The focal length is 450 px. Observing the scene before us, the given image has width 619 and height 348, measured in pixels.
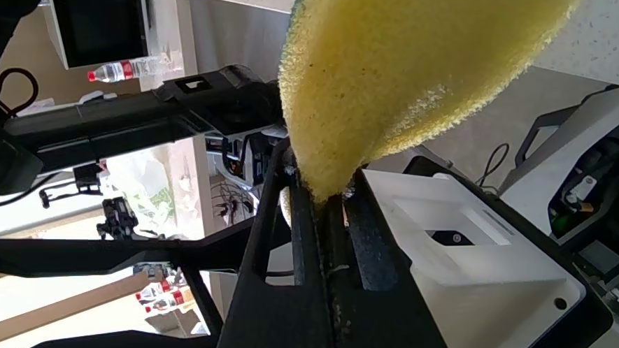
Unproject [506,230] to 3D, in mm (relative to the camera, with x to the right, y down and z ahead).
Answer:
(204, 59, 496)

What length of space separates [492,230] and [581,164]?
713 mm

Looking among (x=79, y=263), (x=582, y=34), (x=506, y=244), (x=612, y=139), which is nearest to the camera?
(x=79, y=263)

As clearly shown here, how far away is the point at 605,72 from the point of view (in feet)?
1.245

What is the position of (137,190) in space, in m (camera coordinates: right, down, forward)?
(-0.691, 0.065, 1.768)

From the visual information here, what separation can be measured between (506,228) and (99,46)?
1.293 metres

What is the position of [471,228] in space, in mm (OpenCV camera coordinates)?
(170, 58, 502)

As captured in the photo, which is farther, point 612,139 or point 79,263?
point 612,139

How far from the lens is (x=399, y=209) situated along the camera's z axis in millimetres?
386

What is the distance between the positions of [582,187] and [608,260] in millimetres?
187

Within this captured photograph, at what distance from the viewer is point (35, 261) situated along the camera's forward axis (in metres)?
0.238

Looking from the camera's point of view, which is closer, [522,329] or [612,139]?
[522,329]

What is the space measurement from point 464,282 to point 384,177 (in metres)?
0.138

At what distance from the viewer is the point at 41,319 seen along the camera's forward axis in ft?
11.586

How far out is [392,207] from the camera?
38.2 cm

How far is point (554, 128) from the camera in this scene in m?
1.104

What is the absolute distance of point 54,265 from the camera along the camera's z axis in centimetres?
24.4

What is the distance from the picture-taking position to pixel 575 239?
38.07 inches

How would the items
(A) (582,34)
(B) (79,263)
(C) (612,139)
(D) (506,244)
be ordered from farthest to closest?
(C) (612,139) > (D) (506,244) > (A) (582,34) > (B) (79,263)

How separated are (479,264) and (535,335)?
163 millimetres

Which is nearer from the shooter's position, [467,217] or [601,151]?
[467,217]

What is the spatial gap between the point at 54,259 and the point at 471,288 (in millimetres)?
276

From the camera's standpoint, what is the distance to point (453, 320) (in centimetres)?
36.2
